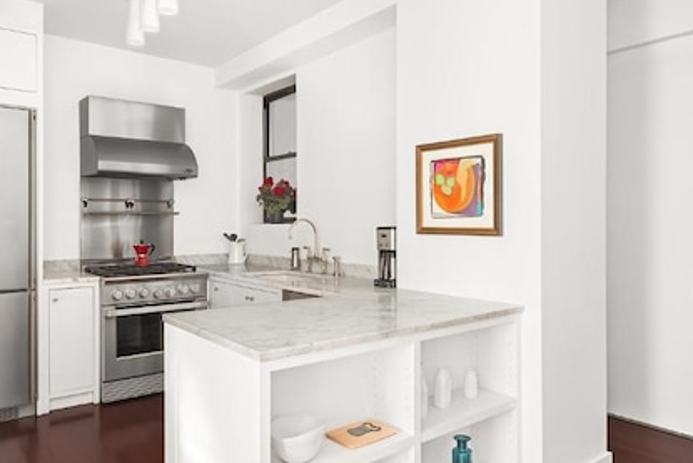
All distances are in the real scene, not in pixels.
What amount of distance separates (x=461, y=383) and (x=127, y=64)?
392cm

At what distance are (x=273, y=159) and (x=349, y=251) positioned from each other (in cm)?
163

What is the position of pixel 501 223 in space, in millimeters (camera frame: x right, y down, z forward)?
(739, -39, 2634)

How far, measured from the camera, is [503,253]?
8.64 ft

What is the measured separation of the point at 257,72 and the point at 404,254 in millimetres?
2462

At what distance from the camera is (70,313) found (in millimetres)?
3940

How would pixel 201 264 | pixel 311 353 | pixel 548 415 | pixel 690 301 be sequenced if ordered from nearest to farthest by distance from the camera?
1. pixel 311 353
2. pixel 548 415
3. pixel 690 301
4. pixel 201 264

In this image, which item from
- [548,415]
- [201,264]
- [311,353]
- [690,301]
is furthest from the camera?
[201,264]

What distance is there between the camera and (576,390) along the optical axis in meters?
2.67

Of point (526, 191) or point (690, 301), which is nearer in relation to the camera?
point (526, 191)

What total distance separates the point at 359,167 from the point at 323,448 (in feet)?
7.96

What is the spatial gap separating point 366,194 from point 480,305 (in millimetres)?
1664

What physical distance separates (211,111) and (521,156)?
11.7ft

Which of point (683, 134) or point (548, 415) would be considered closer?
point (548, 415)

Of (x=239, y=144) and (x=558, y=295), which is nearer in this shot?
(x=558, y=295)

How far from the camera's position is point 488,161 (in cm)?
268

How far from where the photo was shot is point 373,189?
13.1 ft

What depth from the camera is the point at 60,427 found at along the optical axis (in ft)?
11.7

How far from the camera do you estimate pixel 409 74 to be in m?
3.13

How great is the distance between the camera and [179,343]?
225cm

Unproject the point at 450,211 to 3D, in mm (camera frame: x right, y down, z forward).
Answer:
(537, -103, 2871)

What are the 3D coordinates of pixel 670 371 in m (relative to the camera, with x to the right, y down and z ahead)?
(1.97, 0.85, 3.35)

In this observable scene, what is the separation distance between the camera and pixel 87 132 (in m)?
4.44
